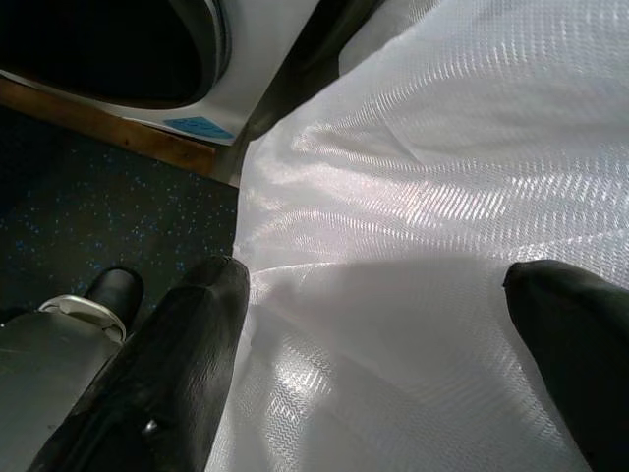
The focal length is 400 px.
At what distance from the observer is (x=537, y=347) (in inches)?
3.54

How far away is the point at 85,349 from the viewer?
0.218m

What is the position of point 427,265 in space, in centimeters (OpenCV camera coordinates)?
(3.6, 1.1, 12.8)

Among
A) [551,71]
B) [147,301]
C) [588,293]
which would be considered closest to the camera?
[588,293]

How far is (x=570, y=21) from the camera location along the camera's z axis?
0.088m

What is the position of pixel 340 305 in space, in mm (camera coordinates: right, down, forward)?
(10, 29, 159)

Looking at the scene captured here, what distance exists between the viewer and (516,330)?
98 millimetres

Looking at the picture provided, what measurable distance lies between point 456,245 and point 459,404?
0.045 meters

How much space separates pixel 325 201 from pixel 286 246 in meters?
0.035

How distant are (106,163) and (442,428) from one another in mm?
624

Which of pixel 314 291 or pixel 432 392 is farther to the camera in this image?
pixel 314 291

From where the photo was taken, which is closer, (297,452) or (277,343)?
(297,452)

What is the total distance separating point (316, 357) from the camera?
0.153 meters

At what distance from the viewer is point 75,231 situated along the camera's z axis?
0.581 m

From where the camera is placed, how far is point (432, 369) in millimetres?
114

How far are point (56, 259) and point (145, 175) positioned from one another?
0.571ft

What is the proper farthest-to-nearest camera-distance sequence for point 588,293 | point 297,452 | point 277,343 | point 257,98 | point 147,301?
point 147,301, point 257,98, point 277,343, point 297,452, point 588,293

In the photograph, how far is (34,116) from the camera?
0.631m

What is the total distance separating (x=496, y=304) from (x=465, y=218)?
1.16 inches

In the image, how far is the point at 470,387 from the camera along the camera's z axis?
103mm

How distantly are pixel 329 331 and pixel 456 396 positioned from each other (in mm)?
61

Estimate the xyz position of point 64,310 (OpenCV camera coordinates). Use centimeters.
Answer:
(-18.1, 5.6, 28.6)

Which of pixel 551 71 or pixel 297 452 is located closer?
pixel 551 71
